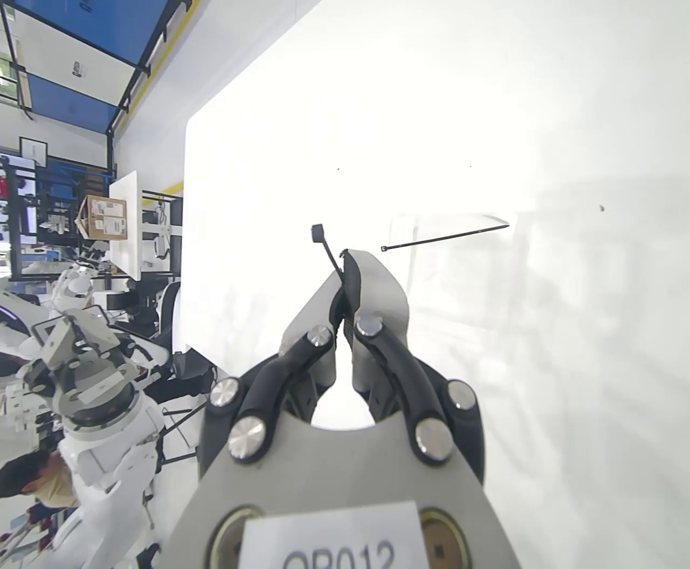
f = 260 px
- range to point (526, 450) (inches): 7.3
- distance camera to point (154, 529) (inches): 125.7
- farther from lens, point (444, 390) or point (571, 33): point (571, 33)
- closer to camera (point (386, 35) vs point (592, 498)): point (592, 498)
